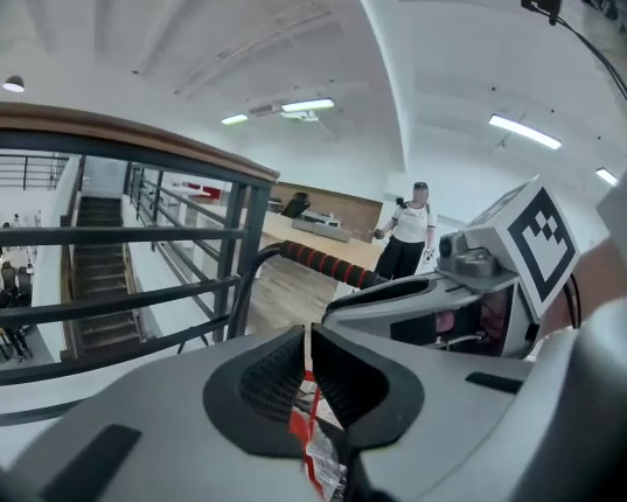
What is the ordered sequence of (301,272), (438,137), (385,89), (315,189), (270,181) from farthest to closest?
(315,189), (438,137), (301,272), (385,89), (270,181)

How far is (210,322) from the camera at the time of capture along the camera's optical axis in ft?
1.953

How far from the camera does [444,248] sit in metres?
0.147

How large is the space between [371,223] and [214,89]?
5.421 m

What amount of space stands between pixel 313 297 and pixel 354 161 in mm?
3570

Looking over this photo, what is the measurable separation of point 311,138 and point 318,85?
1.743 metres

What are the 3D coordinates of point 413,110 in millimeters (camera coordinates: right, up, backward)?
(1934, 2608, -2527)

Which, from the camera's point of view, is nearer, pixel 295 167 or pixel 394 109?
pixel 394 109

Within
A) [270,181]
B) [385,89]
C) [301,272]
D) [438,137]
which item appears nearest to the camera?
[270,181]

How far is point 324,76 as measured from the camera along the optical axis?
244.9 centimetres

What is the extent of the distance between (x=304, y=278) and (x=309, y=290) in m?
0.299

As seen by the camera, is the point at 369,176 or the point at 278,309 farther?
the point at 369,176

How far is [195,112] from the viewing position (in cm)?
404.0

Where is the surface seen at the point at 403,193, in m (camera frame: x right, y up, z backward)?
(1.960, 1.230, -3.519)

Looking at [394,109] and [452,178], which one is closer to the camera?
[394,109]

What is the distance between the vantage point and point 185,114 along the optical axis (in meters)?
3.827

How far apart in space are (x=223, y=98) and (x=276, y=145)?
214.8cm

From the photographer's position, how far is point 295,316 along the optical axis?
1.507 m

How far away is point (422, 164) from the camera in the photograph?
10.595ft

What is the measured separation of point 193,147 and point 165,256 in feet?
4.656

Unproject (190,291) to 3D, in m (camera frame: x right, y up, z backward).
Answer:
(-0.375, -0.130, -0.475)

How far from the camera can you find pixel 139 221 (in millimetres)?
1979

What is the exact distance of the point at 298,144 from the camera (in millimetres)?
4695
